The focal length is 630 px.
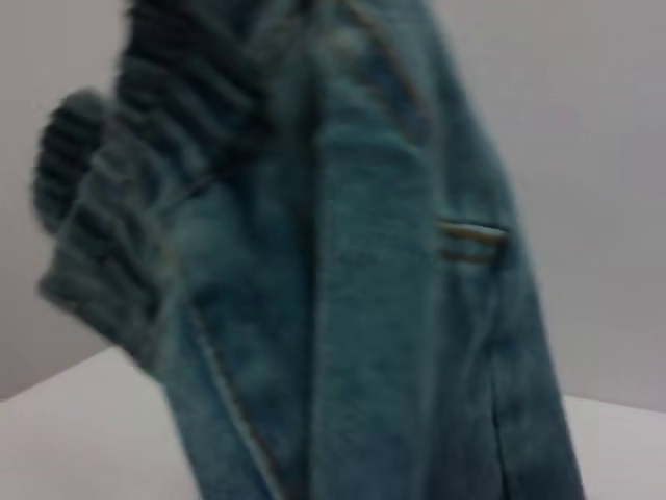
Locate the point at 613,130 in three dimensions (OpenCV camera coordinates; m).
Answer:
(0.143, -0.063, 0.333)

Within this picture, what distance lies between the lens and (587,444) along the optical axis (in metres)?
0.37

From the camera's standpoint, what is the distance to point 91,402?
21.62 inches

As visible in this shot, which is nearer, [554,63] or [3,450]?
[554,63]

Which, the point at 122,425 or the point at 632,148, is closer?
the point at 632,148

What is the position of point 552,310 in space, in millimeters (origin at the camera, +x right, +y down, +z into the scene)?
(133, 37, 398)

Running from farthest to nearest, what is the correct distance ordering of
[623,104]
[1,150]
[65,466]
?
[1,150] → [65,466] → [623,104]

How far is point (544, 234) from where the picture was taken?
0.38 metres

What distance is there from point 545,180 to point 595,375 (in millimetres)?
128

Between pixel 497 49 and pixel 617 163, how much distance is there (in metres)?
0.09

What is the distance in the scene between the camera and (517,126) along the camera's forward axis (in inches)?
14.33

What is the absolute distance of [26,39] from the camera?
60.5 cm

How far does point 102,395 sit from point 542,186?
41.1cm

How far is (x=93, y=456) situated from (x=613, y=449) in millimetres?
352

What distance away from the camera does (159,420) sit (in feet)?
1.62

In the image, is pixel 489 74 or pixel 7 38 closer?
pixel 489 74

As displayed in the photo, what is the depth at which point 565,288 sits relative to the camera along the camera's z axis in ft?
1.26

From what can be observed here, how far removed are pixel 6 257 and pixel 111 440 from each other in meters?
0.40

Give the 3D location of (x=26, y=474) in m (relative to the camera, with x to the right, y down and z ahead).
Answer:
(-0.226, 0.161, 0.459)

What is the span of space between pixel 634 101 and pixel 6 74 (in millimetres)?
592

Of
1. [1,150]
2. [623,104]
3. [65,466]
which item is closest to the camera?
[623,104]

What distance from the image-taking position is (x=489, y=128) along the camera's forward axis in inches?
14.83

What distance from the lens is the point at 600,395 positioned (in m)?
0.40
